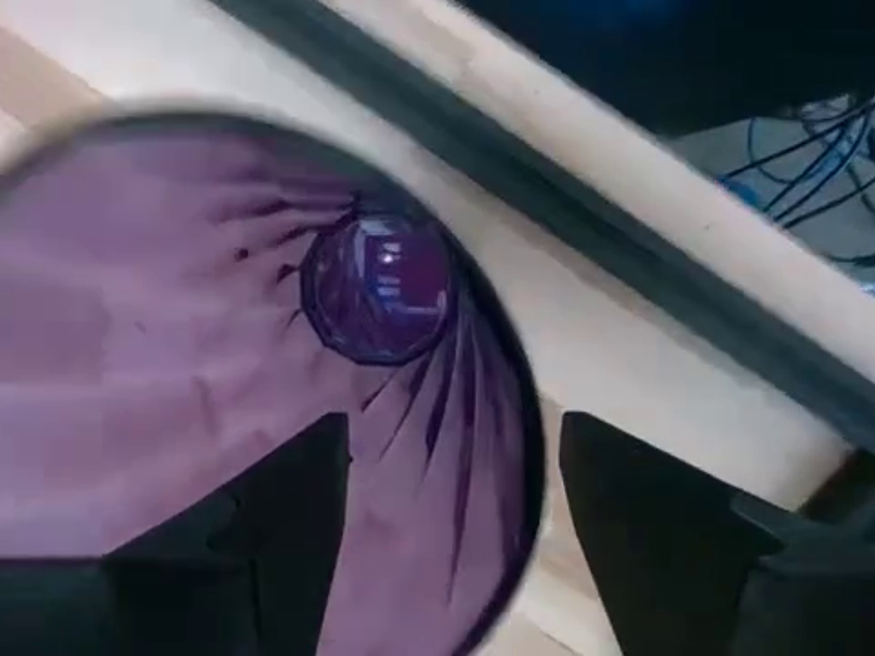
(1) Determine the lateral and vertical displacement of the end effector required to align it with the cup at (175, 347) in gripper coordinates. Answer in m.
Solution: Left 0.103 meters / down 0.037 meters
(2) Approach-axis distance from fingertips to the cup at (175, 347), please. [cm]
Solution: 13.1 centimeters
